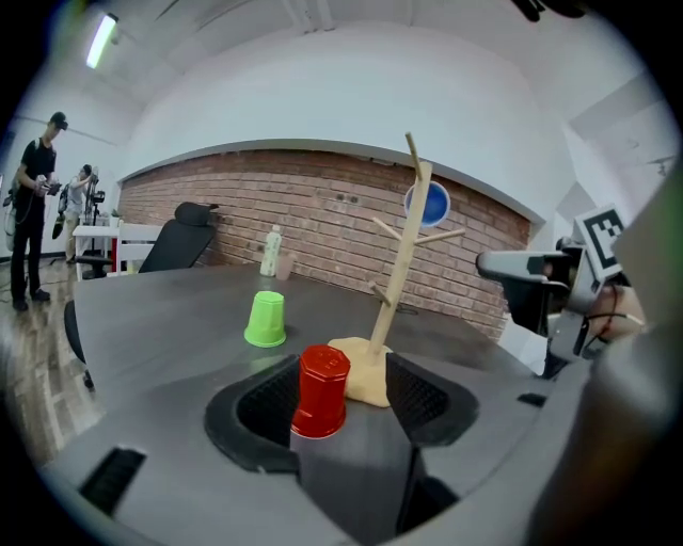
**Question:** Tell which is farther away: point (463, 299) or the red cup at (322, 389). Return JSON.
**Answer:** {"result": "point (463, 299)"}

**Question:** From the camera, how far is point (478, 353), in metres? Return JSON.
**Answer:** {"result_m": 0.37}

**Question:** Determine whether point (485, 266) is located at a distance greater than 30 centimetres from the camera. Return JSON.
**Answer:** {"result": false}

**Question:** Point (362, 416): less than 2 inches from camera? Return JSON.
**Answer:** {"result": false}

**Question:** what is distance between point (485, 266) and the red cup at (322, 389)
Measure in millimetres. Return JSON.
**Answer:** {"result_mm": 206}

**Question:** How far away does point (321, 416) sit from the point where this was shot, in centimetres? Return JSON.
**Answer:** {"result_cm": 10}

